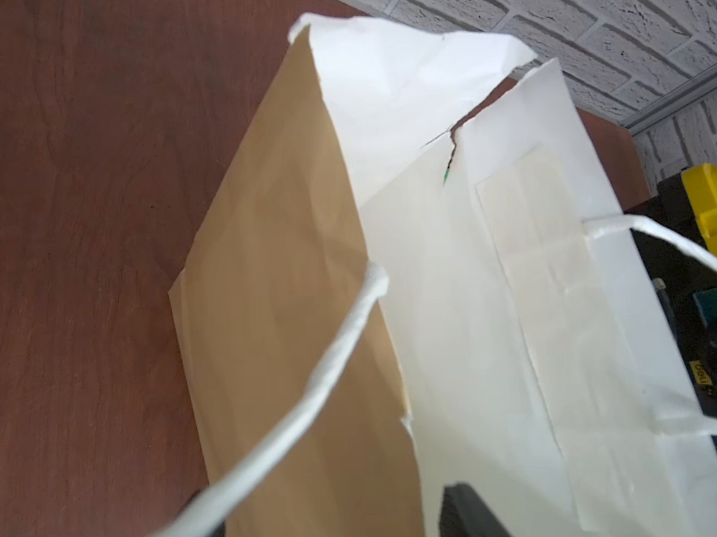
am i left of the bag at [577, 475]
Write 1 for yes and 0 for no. 1
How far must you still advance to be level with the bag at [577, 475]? 6.4cm
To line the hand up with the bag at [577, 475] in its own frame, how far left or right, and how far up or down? 10.7cm to the right, then 7.7cm down
